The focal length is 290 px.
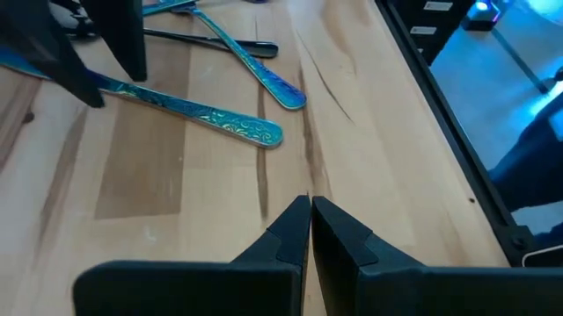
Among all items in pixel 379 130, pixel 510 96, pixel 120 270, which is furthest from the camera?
pixel 510 96

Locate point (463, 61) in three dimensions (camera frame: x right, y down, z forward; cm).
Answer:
(106.4, -58.6, 167.5)

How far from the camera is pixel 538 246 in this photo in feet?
0.522

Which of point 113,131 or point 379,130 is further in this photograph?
point 379,130

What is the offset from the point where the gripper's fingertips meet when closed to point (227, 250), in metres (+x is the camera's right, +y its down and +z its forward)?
(-0.040, 0.028, 0.039)

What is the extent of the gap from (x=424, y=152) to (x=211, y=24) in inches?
7.85

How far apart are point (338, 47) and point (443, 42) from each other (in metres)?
0.344

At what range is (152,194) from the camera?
159 millimetres

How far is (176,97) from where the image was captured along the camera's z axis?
0.197 metres

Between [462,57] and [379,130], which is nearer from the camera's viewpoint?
[379,130]

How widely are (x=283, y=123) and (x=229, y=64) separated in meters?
0.072

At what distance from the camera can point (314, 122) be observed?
8.05 inches

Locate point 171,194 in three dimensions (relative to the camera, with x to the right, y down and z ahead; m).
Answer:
(-0.064, 0.019, 0.161)

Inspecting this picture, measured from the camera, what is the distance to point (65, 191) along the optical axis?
154 mm

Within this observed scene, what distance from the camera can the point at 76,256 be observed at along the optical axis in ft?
0.450

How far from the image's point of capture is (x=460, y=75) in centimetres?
159.9

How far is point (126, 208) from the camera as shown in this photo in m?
0.153

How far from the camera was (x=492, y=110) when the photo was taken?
146.9 cm

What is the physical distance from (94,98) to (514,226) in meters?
0.259

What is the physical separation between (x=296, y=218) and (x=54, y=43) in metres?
0.142

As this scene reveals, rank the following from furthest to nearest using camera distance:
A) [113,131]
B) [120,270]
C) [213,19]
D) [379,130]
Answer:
[213,19], [379,130], [113,131], [120,270]

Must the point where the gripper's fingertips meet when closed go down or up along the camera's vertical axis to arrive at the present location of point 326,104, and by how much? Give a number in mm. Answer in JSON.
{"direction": "up", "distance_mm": 61}

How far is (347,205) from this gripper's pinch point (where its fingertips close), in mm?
68

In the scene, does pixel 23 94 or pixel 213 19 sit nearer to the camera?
pixel 23 94

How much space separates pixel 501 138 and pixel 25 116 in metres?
1.703

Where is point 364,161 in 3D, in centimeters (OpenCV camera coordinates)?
(5.4, 0.1, 19.0)

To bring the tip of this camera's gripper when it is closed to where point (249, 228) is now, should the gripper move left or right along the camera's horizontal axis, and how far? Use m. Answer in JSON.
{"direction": "left", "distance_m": 0.029}
